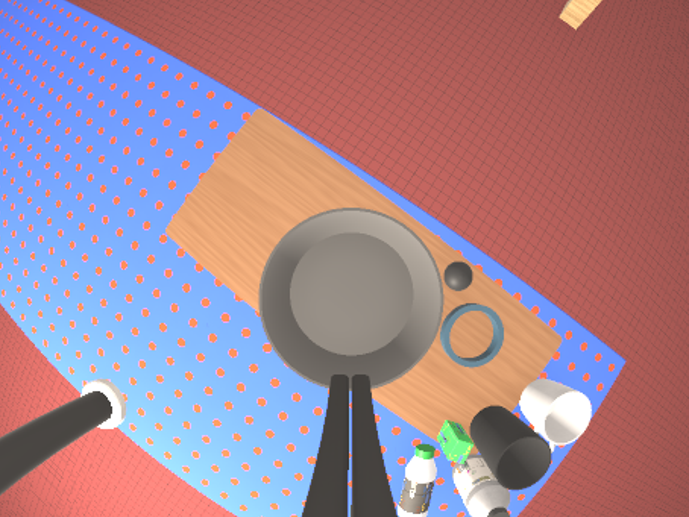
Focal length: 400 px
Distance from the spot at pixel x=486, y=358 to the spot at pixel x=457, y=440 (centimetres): 12.8
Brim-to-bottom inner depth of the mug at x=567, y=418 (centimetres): 9.2
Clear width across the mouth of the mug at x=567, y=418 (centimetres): 7.7
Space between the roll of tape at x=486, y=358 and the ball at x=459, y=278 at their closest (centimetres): 2.4
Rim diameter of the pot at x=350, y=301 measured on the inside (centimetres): 21.0
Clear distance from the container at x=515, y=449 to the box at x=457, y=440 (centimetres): 1.4
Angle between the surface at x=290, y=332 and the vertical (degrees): 9
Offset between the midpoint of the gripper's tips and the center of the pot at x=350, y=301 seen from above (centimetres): 0.4
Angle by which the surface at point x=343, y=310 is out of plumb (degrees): 90
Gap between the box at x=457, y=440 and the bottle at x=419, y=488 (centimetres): 1.0
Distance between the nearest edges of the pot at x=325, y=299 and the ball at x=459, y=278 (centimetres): 3.5
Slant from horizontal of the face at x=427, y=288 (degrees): 83
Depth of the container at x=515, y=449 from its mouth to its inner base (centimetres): 13.0
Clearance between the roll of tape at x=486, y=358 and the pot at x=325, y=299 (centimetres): 4.3
